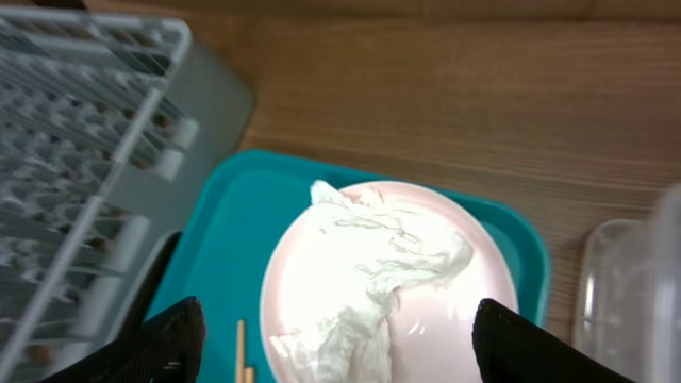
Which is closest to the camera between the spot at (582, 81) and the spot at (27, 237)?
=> The spot at (582, 81)
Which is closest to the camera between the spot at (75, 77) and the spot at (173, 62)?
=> The spot at (173, 62)
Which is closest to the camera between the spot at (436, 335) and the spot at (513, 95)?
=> The spot at (436, 335)
